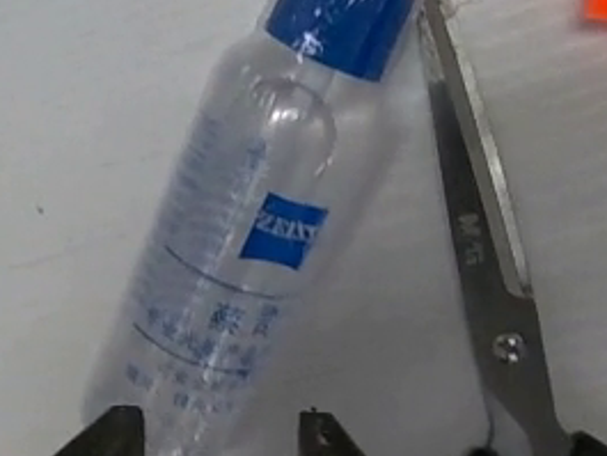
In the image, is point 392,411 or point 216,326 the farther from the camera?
point 392,411

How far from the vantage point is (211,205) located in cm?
16.4

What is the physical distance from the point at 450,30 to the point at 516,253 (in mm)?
46

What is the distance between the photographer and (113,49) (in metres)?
0.189

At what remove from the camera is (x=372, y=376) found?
199 millimetres

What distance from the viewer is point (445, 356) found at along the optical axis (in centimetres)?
19.5

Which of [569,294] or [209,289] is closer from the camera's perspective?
[209,289]

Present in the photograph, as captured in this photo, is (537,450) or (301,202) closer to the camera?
(301,202)

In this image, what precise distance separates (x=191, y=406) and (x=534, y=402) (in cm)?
7.3

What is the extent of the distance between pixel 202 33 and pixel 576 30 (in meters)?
0.072

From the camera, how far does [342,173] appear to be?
0.167 meters

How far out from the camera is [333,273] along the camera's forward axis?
194 millimetres

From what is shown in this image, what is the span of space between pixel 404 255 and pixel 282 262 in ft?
0.115

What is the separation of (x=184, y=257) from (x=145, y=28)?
0.051 metres

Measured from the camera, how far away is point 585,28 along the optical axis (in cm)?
17.4

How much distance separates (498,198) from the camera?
18.3 cm

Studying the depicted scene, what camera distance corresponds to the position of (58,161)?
197 mm

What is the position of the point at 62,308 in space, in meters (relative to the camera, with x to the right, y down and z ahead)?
(-0.056, 0.019, 0.207)

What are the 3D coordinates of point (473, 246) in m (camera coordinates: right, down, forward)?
(0.034, 0.004, 0.185)

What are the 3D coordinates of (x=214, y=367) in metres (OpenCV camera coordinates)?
(-0.017, 0.027, 0.173)

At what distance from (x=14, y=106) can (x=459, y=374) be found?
0.369 ft
